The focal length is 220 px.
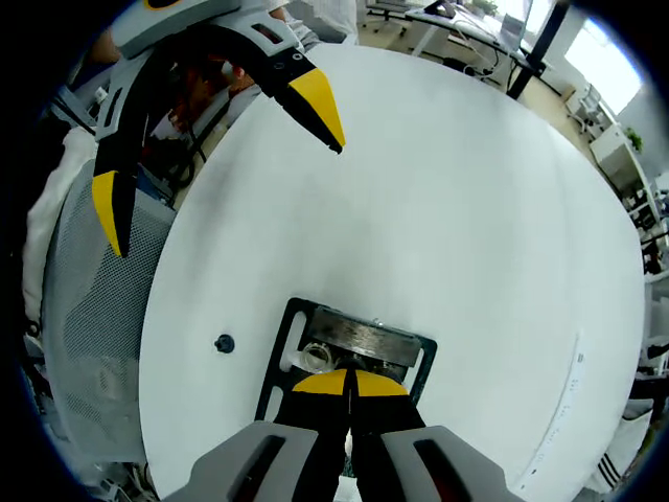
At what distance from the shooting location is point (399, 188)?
0.702ft

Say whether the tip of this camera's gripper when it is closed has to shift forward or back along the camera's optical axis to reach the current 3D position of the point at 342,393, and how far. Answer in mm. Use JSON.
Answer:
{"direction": "back", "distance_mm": 46}

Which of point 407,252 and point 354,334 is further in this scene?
point 407,252

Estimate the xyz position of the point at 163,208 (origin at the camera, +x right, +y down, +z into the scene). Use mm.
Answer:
(-228, -70, 202)

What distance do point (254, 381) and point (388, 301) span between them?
0.146 metres

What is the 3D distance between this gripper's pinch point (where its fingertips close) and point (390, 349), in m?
0.031

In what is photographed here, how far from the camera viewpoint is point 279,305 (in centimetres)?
19.1

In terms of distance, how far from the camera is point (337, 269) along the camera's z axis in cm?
19.7

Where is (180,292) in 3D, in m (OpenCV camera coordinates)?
(-0.182, 0.030, 0.194)

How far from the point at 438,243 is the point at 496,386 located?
0.169 m

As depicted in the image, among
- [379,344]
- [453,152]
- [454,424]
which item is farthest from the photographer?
[453,152]

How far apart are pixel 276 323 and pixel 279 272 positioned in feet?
0.154

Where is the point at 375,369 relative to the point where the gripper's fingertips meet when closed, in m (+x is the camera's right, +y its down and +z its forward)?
(0.016, 0.007, 0.009)

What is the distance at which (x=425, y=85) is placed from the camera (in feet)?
0.855

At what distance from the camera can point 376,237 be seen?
0.203 metres

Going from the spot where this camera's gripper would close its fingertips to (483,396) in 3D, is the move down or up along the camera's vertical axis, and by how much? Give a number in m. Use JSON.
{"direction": "down", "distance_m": 0.076}

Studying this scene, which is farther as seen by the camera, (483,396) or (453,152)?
(453,152)

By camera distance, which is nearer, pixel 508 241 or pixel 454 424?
pixel 454 424

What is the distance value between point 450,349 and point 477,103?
15.40 inches

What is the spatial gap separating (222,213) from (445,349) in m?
0.267

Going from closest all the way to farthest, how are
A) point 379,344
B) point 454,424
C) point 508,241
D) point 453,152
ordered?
point 379,344 → point 454,424 → point 508,241 → point 453,152

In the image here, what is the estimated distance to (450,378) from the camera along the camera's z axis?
174 millimetres

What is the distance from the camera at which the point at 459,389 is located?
17.1cm

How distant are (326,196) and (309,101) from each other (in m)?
0.126

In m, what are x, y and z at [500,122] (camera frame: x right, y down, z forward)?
(0.261, -0.240, 0.247)

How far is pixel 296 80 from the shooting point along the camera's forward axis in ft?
0.261

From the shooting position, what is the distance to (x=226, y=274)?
0.197 metres
